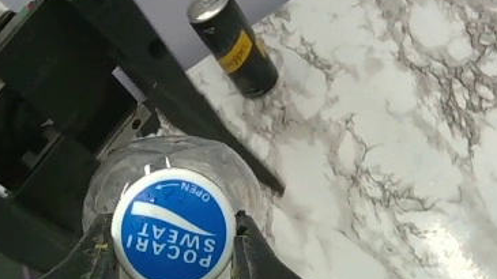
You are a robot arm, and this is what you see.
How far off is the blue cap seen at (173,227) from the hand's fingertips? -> Estimated at 18 mm.
